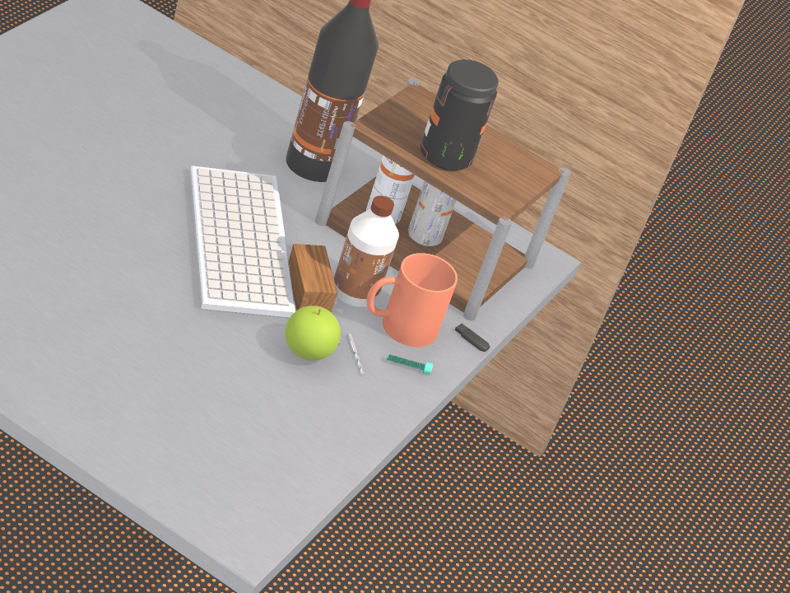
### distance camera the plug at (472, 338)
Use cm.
255

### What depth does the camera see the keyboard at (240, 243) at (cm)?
256

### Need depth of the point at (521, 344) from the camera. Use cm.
324

